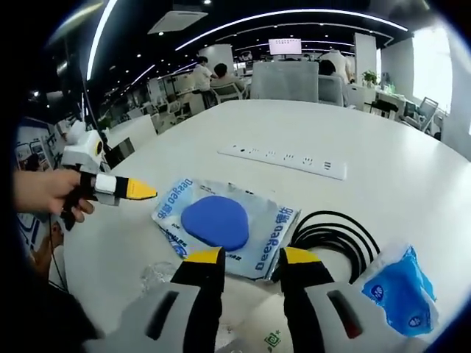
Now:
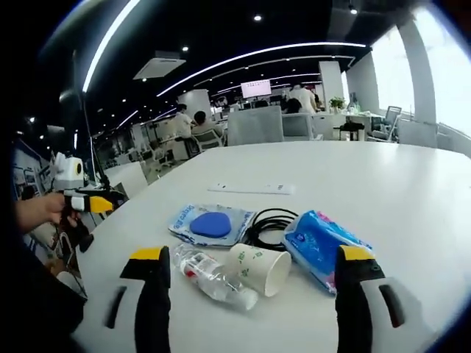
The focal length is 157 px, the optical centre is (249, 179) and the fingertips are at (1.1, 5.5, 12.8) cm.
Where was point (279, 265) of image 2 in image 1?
out of view
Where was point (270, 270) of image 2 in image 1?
out of view
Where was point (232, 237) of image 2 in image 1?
[253, 258]
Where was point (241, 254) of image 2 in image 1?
[273, 335]
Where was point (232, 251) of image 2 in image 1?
[256, 318]
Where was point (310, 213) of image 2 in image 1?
[411, 256]
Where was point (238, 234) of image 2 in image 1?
[266, 255]
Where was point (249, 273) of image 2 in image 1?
out of view
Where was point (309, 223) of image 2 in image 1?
[401, 272]
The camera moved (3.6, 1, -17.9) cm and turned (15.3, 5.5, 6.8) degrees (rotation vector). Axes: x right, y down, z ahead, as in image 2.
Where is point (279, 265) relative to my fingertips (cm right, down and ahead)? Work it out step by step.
In image 1: out of view, so can't triangulate
Depth ≈ 19.0 cm
Right of the camera ≈ 4.1 cm
Down from the camera ≈ 11.7 cm
Offset = (right, down, depth) - fingertips = (4.1, 11.7, 19.0) - (1.1, 5.5, 12.8) = (3.0, 6.2, 6.2) cm
Between the fingers? no
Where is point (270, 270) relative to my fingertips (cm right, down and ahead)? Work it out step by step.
In image 1: out of view, so can't triangulate
Depth ≈ 17.6 cm
Right of the camera ≈ 2.7 cm
Down from the camera ≈ 11.6 cm
Offset = (right, down, depth) - fingertips = (2.7, 11.6, 17.6) - (1.1, 5.5, 12.8) = (1.6, 6.1, 4.8) cm
Between the fingers? no
